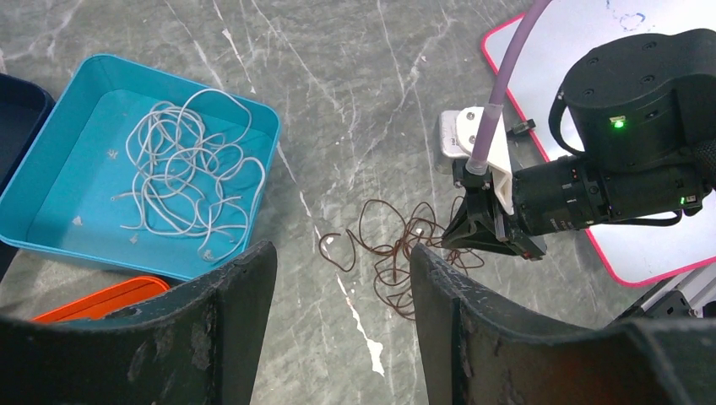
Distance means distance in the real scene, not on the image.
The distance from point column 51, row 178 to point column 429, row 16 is 0.536 m.
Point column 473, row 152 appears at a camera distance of 0.231 m.
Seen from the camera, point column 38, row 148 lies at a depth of 0.293 m.
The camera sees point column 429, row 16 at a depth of 0.571 m.
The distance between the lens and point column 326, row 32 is 0.495 m.
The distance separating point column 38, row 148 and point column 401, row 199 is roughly 0.353 m.
